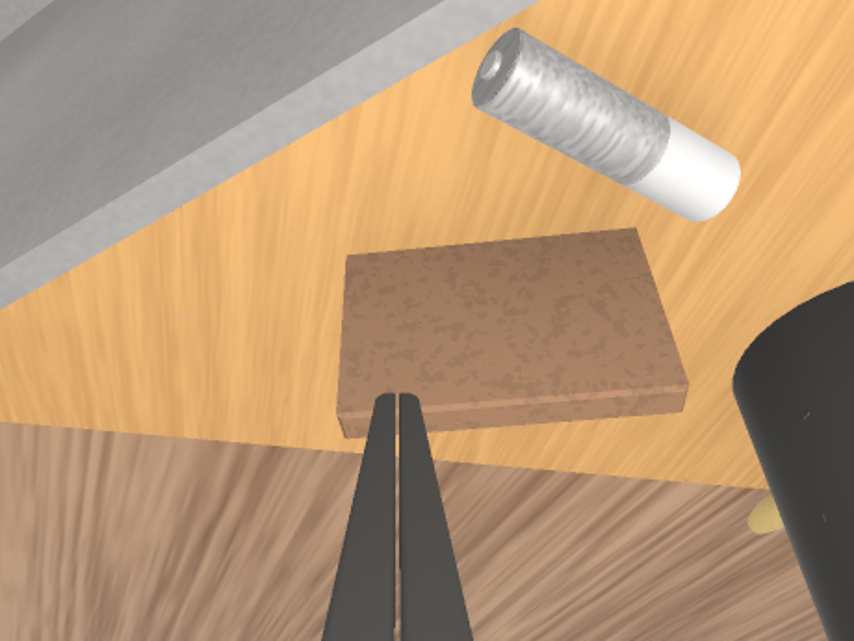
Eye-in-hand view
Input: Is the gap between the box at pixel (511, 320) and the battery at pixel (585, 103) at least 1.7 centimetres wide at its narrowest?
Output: No.
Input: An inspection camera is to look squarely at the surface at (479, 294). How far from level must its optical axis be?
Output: Roughly 0 degrees.
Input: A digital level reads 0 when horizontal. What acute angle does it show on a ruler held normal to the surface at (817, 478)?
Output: Roughly 0 degrees.
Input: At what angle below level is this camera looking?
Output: Roughly 40 degrees.
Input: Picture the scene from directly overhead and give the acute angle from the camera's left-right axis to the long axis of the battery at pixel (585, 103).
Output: Roughly 32 degrees.
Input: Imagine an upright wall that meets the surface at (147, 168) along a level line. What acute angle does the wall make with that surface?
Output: Roughly 1 degree.
